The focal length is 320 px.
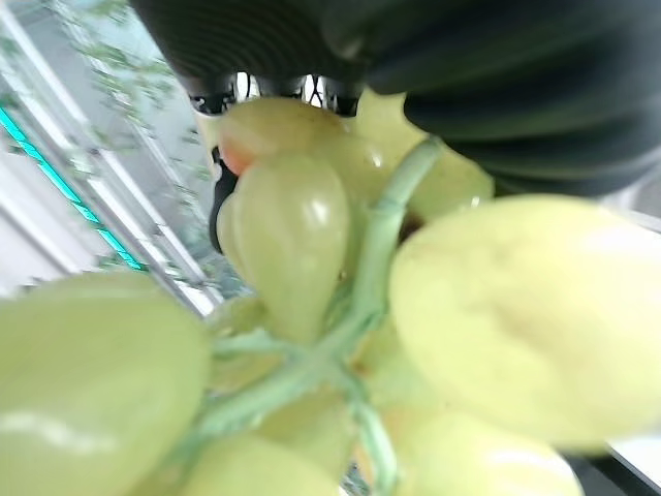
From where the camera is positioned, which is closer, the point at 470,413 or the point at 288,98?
the point at 470,413

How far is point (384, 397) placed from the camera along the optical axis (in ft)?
0.239

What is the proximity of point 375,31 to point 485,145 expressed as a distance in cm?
3.2

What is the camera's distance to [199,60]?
84 mm

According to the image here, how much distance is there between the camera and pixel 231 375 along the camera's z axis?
0.062 m

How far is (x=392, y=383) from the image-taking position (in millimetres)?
72

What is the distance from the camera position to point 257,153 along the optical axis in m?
0.096

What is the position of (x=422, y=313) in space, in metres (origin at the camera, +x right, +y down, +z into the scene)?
(0.017, 0.009, 0.064)

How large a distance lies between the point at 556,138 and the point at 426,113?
24 mm

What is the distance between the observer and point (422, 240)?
0.066m

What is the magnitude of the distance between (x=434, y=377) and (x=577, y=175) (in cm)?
5.0

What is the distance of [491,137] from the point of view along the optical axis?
0.208 ft

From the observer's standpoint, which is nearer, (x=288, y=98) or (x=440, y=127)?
(x=440, y=127)

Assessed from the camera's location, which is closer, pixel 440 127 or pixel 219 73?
pixel 440 127

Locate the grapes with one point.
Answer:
(495, 311)

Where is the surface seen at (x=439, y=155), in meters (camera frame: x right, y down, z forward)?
(0.022, -0.024, 0.071)

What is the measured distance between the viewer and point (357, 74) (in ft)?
0.249

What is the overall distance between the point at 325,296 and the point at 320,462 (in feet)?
0.107
